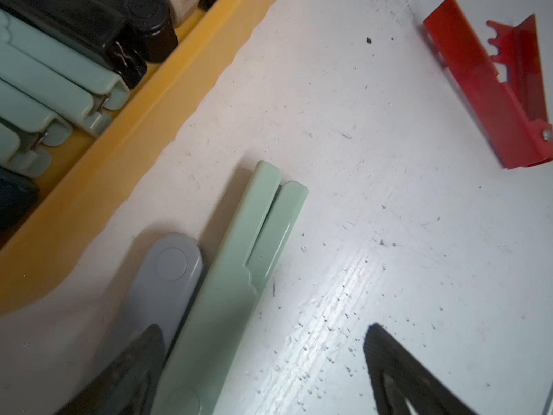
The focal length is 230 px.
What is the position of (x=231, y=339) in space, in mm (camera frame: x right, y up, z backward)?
(-24, -64, -122)

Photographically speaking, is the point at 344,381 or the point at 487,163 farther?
the point at 487,163

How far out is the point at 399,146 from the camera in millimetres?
194

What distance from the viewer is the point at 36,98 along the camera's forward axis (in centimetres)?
11.9

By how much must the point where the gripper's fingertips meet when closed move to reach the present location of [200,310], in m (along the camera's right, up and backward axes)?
(-0.034, -0.002, -0.024)

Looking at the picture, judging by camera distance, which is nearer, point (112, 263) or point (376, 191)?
point (112, 263)

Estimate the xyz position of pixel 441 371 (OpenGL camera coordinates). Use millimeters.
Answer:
(114, -106, -170)

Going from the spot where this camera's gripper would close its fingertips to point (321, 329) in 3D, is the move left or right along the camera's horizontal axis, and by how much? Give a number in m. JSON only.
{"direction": "right", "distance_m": 0.035}

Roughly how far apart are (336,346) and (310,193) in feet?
0.32

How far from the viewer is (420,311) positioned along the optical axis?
6.86 inches

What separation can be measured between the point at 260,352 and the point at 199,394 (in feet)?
0.14

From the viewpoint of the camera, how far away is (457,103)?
0.701 ft

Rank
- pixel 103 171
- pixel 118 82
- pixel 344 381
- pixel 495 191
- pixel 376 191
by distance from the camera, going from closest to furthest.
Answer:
pixel 103 171 < pixel 118 82 < pixel 344 381 < pixel 376 191 < pixel 495 191

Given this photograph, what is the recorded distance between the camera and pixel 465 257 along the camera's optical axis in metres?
0.19

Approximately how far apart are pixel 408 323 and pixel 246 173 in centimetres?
15.1

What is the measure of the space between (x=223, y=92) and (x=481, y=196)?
22.3cm

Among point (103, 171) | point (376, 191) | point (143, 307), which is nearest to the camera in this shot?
point (103, 171)

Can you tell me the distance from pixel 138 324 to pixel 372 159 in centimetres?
18.5

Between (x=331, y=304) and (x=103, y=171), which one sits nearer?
(x=103, y=171)

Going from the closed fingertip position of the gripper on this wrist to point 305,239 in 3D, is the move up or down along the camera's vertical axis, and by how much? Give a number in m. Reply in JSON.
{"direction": "up", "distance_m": 0.027}

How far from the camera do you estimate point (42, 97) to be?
117 millimetres

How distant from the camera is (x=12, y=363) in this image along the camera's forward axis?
0.397 ft

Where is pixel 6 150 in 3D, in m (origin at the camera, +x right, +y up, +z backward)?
(-0.138, 0.027, -0.110)

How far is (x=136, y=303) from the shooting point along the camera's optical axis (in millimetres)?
114

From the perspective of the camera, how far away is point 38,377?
123 millimetres

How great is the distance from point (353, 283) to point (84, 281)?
173 mm

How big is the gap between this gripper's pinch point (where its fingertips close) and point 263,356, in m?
0.07
